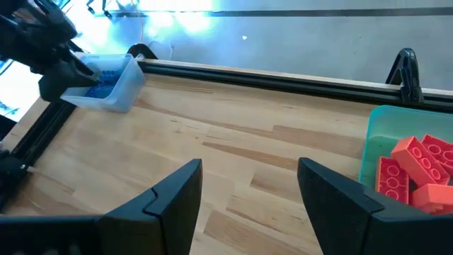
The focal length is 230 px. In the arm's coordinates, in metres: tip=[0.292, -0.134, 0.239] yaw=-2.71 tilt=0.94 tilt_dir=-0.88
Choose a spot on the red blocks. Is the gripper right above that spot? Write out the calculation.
Red blocks: at (418, 170)
Going straight down, the gripper lands at: (300, 231)
Gap right in the image ≈ 0.147 m
Gap up in the image ≈ 0.056 m
Image right, in the arm's axes = (cos(yaw), sin(yaw)) = (cos(-2.71), sin(-2.71)) = (-0.908, -0.418)
Image up, in the arm's axes = (-sin(yaw), cos(yaw)) = (0.418, -0.908)
Move = gap right · image right + gap up · image up = 0.147 · (-0.908, -0.418) + 0.056 · (0.418, -0.908) = (-0.110, -0.112) m
New position = tip + move = (0.292, -0.134) + (-0.110, -0.112) = (0.182, -0.246) m
Distance to move = √((-0.110)² + (-0.112)²) = 0.157 m
Lined up (within 0.02 m)? 0.157 ≥ 0.02, so no
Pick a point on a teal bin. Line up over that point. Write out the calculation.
Teal bin: at (383, 134)
Going straight down, the gripper lands at: (300, 231)
Gap right in the image ≈ 0.138 m
Gap up in the image ≈ 0.126 m
Image right, in the arm's axes = (cos(yaw), sin(yaw)) = (cos(-2.71), sin(-2.71)) = (-0.908, -0.418)
Image up, in the arm's axes = (-sin(yaw), cos(yaw)) = (0.418, -0.908)
Move = gap right · image right + gap up · image up = 0.138 · (-0.908, -0.418) + 0.126 · (0.418, -0.908) = (-0.073, -0.172) m
New position = tip + move = (0.292, -0.134) + (-0.073, -0.172) = (0.219, -0.306) m
Distance to move = √((-0.073)² + (-0.172)²) = 0.187 m
Already lined up (within 0.02 m)? 0.187 ≥ 0.02, so no
